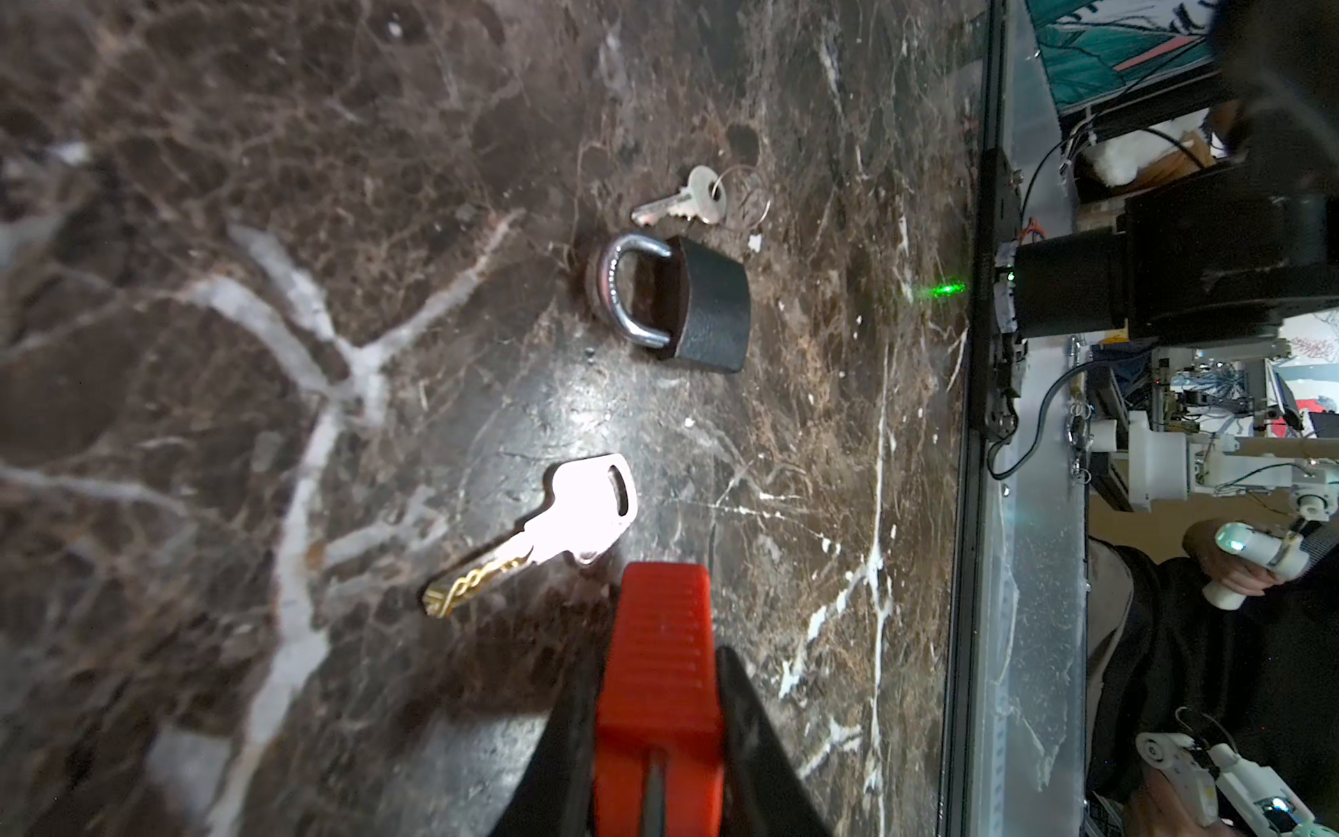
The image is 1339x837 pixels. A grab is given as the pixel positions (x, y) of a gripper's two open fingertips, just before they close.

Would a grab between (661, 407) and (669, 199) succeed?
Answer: Yes

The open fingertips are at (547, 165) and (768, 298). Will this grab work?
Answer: No

